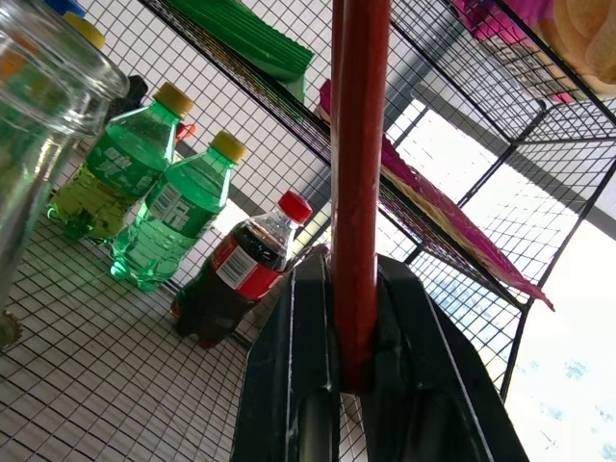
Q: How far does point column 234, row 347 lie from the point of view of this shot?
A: 14.6 inches.
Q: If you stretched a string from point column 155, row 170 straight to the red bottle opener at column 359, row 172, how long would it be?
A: 11.7 inches.
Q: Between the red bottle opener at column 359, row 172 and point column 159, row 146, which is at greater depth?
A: Point column 159, row 146.
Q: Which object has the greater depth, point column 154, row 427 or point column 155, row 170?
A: Point column 155, row 170.
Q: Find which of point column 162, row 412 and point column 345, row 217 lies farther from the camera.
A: Point column 162, row 412.
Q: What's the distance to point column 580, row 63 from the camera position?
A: 8.7 inches.
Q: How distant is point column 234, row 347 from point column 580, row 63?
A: 13.7 inches.
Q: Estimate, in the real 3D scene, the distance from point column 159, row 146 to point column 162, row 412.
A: 8.1 inches.
